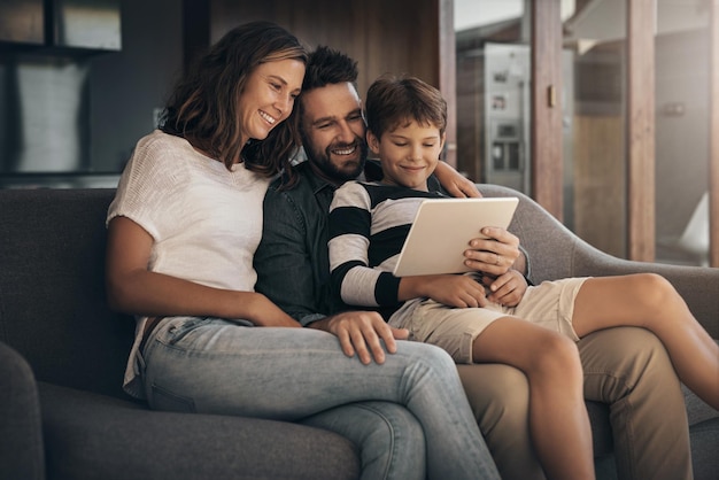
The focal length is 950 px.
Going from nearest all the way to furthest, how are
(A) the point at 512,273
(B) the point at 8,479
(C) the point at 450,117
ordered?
(B) the point at 8,479
(A) the point at 512,273
(C) the point at 450,117

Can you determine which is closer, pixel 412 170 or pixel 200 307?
pixel 200 307

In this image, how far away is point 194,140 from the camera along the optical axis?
2.01 m

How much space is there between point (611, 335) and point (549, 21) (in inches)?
120

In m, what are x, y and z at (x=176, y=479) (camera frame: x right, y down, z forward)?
(-0.29, 0.38, 1.50)

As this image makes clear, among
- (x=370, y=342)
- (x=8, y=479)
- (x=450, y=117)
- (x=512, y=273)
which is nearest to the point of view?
(x=8, y=479)

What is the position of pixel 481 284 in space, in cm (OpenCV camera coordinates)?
(26, 9, 204)

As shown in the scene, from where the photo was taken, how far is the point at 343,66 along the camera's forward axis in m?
2.29

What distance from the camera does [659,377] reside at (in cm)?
186

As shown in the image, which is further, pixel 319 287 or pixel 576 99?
pixel 576 99

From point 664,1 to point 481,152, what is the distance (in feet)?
4.48

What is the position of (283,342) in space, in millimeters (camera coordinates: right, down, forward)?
(-133, 179, 1654)

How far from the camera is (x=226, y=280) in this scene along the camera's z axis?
1.93 metres

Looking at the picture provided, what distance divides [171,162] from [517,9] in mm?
3136

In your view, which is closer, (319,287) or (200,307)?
(200,307)

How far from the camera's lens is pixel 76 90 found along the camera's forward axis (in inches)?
204

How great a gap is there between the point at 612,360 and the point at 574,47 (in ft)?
10.5

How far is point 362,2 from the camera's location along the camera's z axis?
4727mm

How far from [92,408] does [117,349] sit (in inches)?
15.6

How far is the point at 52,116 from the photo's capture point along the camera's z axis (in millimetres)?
5129

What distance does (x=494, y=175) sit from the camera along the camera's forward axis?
185 inches

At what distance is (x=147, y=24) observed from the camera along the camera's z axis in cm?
553

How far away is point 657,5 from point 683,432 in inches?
144
